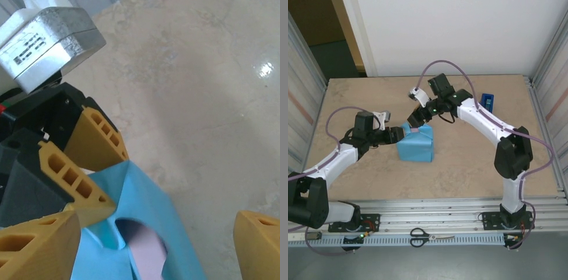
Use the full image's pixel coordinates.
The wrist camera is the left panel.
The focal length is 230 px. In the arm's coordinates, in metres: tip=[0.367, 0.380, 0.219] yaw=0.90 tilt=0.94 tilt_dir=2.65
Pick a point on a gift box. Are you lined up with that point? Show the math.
Gift box: at (146, 252)
Going straight down, the gripper lands at: (198, 239)
Offset right in the picture ~ -0.021 m
Offset up in the picture ~ -0.012 m
Picture right, in the arm's axes = (cos(yaw), sin(yaw)) = (cos(0.90), sin(0.90)) = (0.622, 0.783)
Picture up, in the arm's axes = (-sin(yaw), cos(yaw)) = (-0.783, 0.622)
Move = offset right * picture right + offset up * picture up = -0.021 * (0.622, 0.783) + (-0.012) * (-0.783, 0.622) = (-0.004, -0.024) m
Goal = tip + move = (0.367, 0.380) + (-0.004, -0.024) = (0.363, 0.356) m
Length of the move = sqrt((-0.004)**2 + (-0.024)**2) = 0.024 m
Lined up (within 0.02 m)? 0.024 >= 0.02, so no
